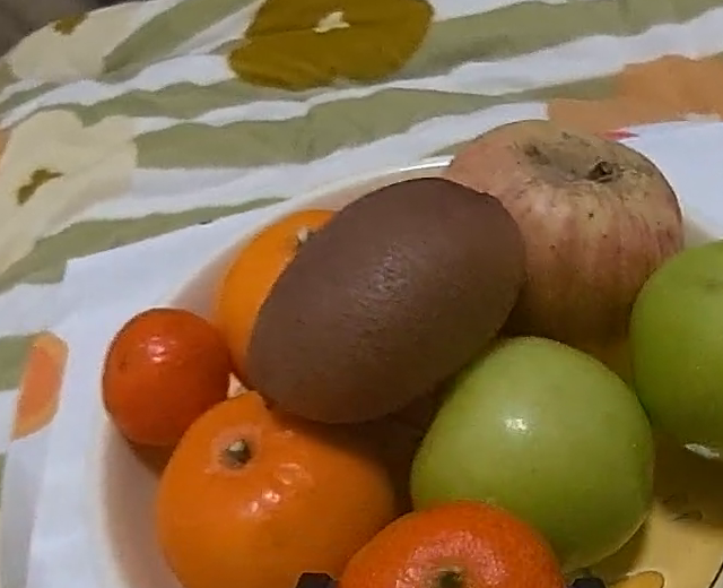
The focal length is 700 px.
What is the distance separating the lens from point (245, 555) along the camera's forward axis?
0.137m

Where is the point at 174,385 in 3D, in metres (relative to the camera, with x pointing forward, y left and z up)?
(0.172, 0.048, -0.022)

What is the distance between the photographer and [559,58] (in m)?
0.709

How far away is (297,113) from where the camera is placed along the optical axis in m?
0.743

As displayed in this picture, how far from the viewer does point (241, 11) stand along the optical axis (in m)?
0.937

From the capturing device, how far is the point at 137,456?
0.186 meters

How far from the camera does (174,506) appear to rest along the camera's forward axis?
0.147 meters

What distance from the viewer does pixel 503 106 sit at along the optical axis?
670 millimetres

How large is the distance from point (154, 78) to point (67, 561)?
0.785 meters

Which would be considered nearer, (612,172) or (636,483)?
(636,483)

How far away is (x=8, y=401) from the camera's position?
54.1 centimetres

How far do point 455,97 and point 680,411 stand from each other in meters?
0.610

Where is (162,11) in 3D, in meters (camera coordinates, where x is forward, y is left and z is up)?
(0.984, 0.312, 0.440)

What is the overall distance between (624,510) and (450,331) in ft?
0.172

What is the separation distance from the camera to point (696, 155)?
0.923 feet

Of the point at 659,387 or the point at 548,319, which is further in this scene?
the point at 548,319

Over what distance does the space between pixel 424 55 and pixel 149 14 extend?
1.615 feet

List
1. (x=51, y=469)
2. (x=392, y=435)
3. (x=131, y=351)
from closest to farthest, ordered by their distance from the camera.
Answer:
1. (x=392, y=435)
2. (x=131, y=351)
3. (x=51, y=469)

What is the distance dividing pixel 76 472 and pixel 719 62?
2.403ft

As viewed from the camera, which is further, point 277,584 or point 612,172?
point 612,172

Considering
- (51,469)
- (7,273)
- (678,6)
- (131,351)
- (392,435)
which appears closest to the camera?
(392,435)

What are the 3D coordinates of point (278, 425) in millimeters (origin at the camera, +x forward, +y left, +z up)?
(151, 18, -28)

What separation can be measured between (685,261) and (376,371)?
7.1 cm
